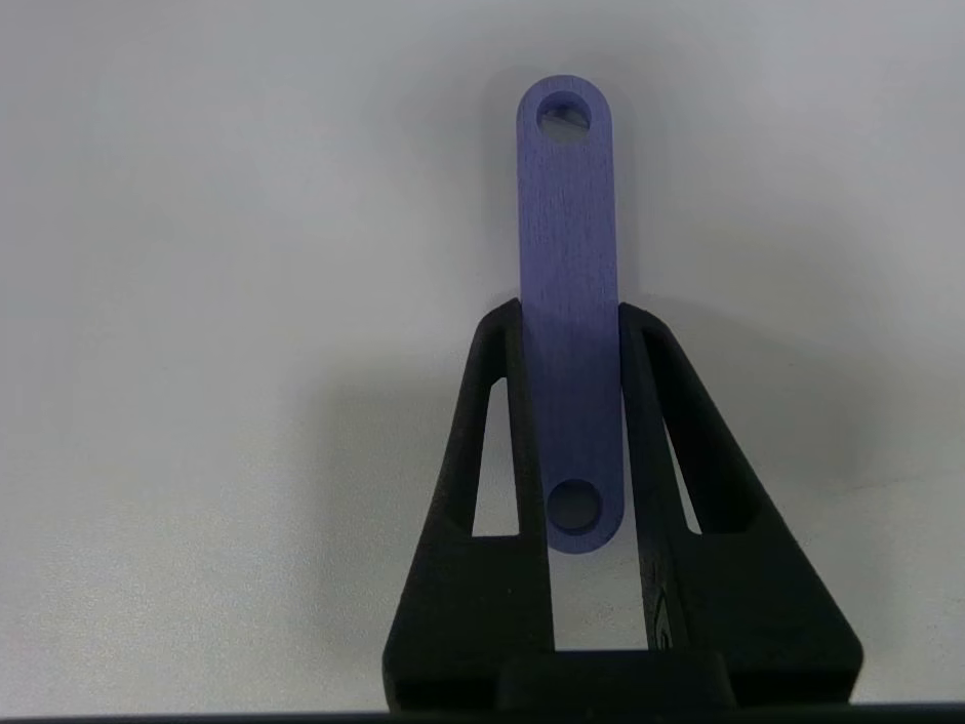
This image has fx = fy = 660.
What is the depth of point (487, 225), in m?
0.131
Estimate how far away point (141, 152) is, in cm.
13.6
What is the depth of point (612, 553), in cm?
12.3
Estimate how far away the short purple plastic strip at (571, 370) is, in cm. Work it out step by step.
Actual size ≈ 8.2 cm
Endpoints: (562, 76), (577, 551)
Size in pixels = √((577 − 562)² + (551 − 76)²) = 475 px
Depth = focal length × actual size ÷ size in pixels = 660 × 8.2 ÷ 475 = 11.4 cm
